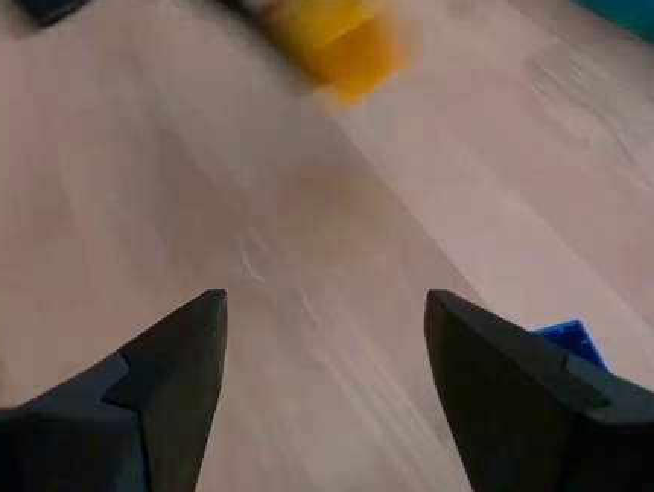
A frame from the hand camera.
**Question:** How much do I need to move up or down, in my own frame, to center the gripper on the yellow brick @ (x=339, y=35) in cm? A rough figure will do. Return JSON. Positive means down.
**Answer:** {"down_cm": -6}

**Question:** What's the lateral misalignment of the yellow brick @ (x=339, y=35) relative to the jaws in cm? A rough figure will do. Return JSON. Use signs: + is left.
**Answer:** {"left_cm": -1}

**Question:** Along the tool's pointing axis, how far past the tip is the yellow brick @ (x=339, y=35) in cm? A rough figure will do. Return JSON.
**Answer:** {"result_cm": 9}

